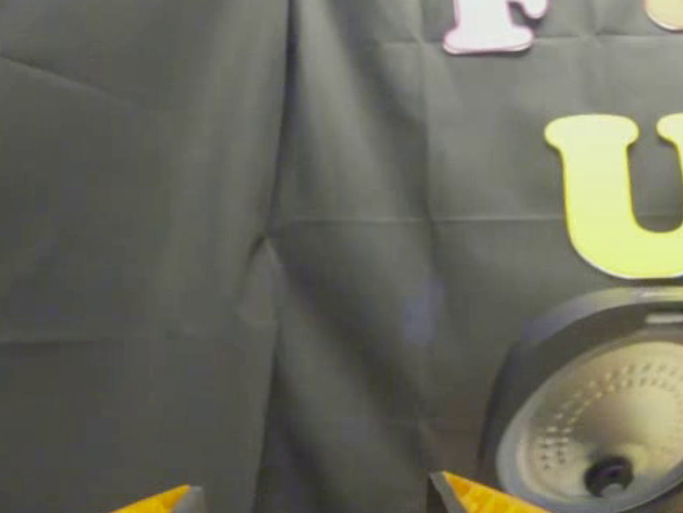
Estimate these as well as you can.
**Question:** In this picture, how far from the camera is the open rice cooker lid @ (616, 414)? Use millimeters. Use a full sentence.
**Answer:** The z-distance from the camera to the open rice cooker lid @ (616, 414) is 349 mm.

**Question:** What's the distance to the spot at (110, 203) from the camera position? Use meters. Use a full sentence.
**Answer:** From the viewpoint of this photo, the spot at (110, 203) is 0.702 m away.

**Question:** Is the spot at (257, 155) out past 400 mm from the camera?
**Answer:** yes

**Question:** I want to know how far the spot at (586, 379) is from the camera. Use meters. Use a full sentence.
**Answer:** The distance between the lens and the spot at (586, 379) is 0.346 m.

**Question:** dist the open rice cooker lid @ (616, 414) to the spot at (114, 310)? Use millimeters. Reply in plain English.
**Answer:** Straight-line distance, the open rice cooker lid @ (616, 414) to the spot at (114, 310): 660 mm.

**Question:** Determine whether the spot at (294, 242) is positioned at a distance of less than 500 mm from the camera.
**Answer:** no

